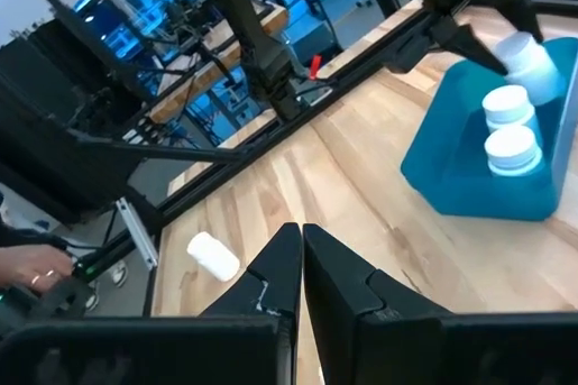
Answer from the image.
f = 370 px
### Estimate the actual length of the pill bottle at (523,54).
Approximately 7.3 centimetres.

